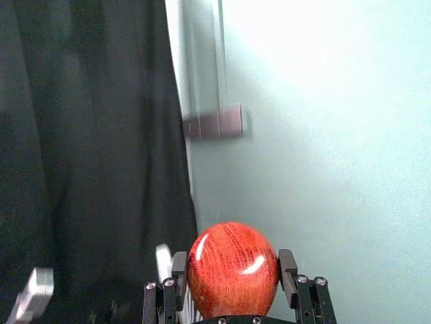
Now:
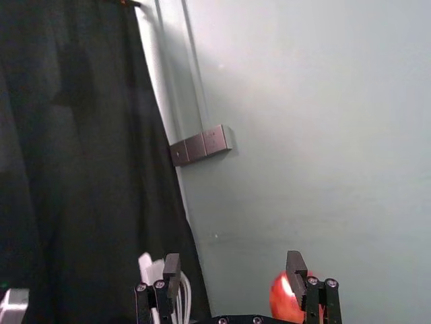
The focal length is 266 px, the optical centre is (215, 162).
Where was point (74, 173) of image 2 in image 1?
[85, 136]
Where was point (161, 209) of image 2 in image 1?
[166, 181]
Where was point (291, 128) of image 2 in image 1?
[312, 124]
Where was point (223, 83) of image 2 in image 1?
[249, 63]
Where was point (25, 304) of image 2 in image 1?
[51, 287]
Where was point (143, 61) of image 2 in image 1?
[165, 22]
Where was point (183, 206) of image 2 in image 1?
[188, 180]
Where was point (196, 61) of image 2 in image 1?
[223, 32]
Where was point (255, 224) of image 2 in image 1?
[258, 210]
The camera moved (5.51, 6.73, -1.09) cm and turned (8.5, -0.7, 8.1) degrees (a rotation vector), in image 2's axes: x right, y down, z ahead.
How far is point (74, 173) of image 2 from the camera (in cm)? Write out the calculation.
Match in image 1: (85, 136)
Lens distortion: small
Corrected for the turn = (85, 136) rotated by (-8.5, 0.7, -8.1) degrees = (89, 194)
Parallax in y = 194 - 173 = 21 px
Pixels from centre = 194 - 162 = 32 px
Depth = (focal length * move down - pixels from centre * move ahead) / parallax = (266 * 6.73 - 32 * (-1.09)) / 21 = (1790.18 - (-34.88)) / 21 = 1825.06 / 21 = 86.9 cm
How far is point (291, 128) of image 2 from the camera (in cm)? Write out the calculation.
Match in image 1: (312, 124)
Lens distortion: small
Corrected for the turn = (312, 124) rotated by (-8.5, 0.7, -8.1) degrees = (311, 150)
Parallax in y = 150 - 128 = 22 px
Pixels from centre = 150 - 162 = -12 px
Depth = (focal length * move down - pixels from centre * move ahead) / parallax = (266 * 6.73 - (-12) * (-1.09)) / 22 = (1790.18 - 13.08) / 22 = 1777.1 / 22 = 80.8 cm
